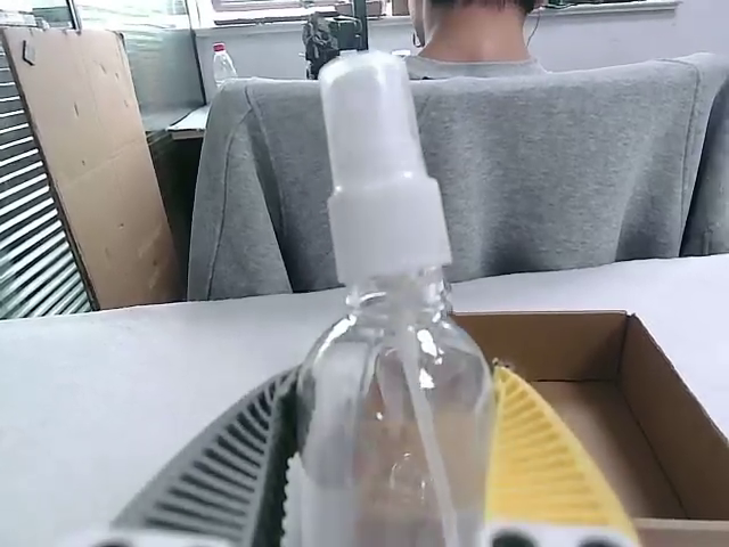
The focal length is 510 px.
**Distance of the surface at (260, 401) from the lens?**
Its depth is about 0.109 m.

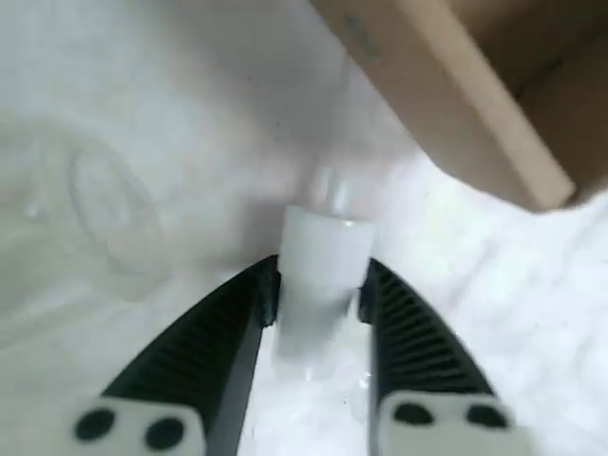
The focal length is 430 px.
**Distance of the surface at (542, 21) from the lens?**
Its depth is about 0.122 m.

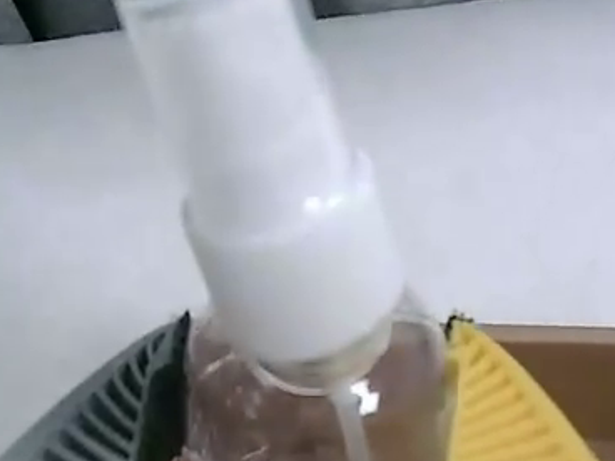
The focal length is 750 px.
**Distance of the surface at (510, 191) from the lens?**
Its depth is about 0.225 m.

